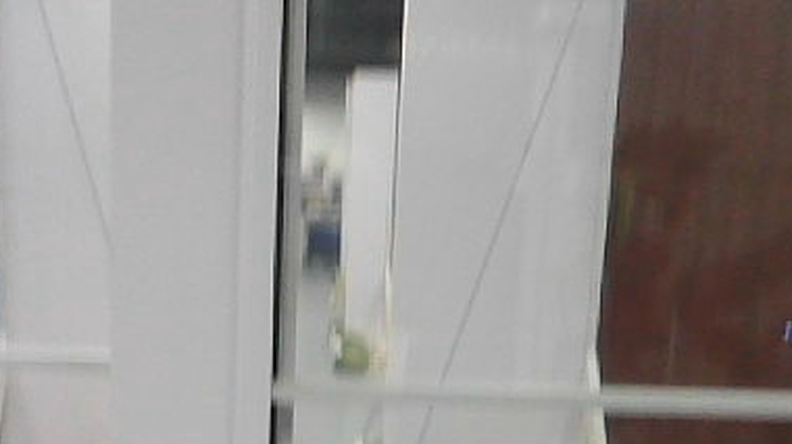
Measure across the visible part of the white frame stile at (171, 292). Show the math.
Actual size ≈ 7.2 cm
Opposite edges: (114, 292), (272, 293)
Size in the image = √((272 - 114)² + (293 - 292)²) = 158 px
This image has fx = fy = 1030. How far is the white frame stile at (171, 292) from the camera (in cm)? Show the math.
Distance from the camera = focal length × actual size / size in the image = 1030 × 7.2 / 158 = 46.9 cm
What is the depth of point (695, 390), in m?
0.534
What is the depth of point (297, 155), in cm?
55.5
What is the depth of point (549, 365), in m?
0.529
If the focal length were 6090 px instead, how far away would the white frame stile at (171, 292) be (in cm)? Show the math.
Distance from the camera = focal length × actual size / size in the image = 6090 × 7.2 / 158 = 277.5 cm
